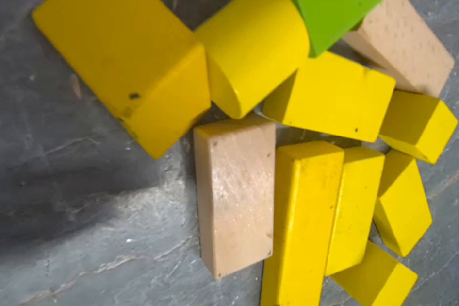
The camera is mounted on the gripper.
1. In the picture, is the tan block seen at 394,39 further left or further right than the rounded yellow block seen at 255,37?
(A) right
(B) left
A
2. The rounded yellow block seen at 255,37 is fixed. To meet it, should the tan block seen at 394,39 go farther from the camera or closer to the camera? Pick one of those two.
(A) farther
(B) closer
B
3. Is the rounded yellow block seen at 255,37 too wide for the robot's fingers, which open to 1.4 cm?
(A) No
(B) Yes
B
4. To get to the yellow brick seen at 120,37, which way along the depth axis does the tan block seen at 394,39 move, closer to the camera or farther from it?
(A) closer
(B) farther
A
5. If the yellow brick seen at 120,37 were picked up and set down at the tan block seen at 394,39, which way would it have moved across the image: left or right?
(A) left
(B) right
B
